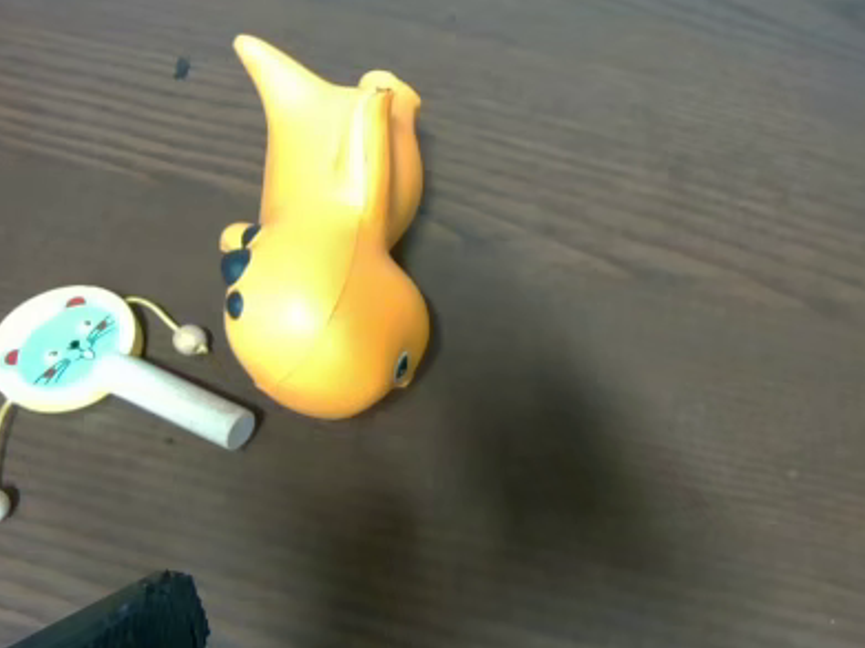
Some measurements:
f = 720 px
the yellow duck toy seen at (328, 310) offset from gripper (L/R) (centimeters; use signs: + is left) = 6.2
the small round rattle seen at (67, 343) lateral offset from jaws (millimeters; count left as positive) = 169
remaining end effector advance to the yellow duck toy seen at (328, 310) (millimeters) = 133
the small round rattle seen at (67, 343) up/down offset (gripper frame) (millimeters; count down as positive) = 38
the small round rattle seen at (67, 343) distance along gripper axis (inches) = 6.5
